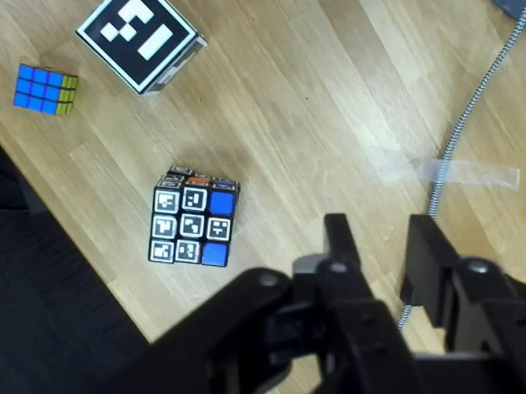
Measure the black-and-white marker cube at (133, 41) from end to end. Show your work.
Physical size: about 5.4 cm
Endpoints: (110, 66), (170, 4)
Apparent size = sqrt((170 - 110)^2 + (66 - 4)^2) = 86 px
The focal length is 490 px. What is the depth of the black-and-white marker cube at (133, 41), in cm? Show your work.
Distance = focal length * physical size / apparent size = 490 * 5.4 / 86 = 30.8 cm
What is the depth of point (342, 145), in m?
0.382
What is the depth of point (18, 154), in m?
0.370
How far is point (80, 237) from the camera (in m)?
0.387
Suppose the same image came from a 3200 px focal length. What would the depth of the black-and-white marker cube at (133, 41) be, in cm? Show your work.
Distance = focal length * physical size / apparent size = 3200 * 5.4 / 86 = 200.9 cm
